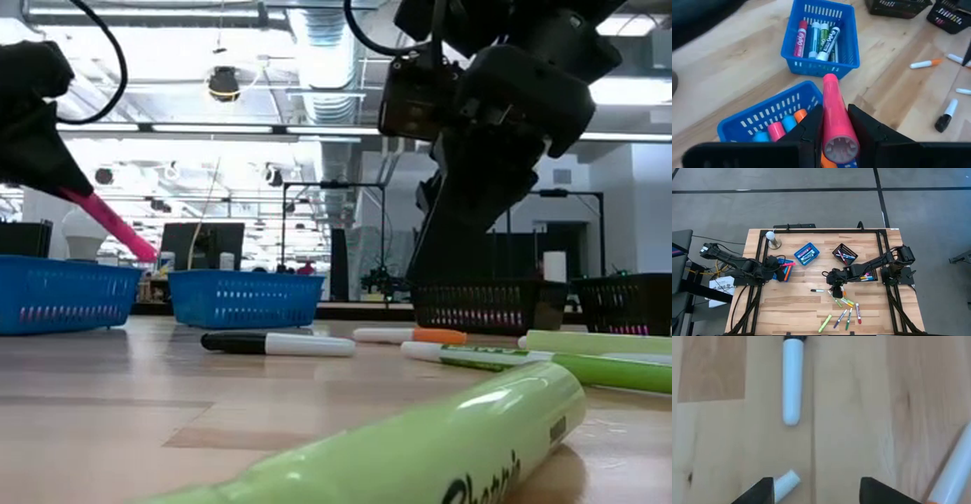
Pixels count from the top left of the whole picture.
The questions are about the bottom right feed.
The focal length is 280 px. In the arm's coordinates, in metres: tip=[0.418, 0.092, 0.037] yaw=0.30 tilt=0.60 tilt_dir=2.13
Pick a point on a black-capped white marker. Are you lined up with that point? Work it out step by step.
Black-capped white marker: at (793, 353)
Spot straight below the gripper: (824, 490)
Gap right in the picture: about -0.015 m
Gap up in the picture: about 0.079 m
Picture right, in the arm's axes = (cos(yaw), sin(yaw)) = (cos(0.30), sin(0.30)) = (0.955, 0.296)
Picture up, in the arm's axes = (-sin(yaw), cos(yaw)) = (-0.296, 0.955)
Move = gap right * picture right + gap up * picture up = -0.015 * (0.955, 0.296) + 0.079 * (-0.296, 0.955) = (-0.038, 0.071) m
New position = tip + move = (0.418, 0.092) + (-0.038, 0.071) = (0.380, 0.163) m
Distance to move = sqrt((-0.038)^2 + 0.071^2) = 0.081 m
Lined up (within 0.02 m)? 0.081 >= 0.02, so no
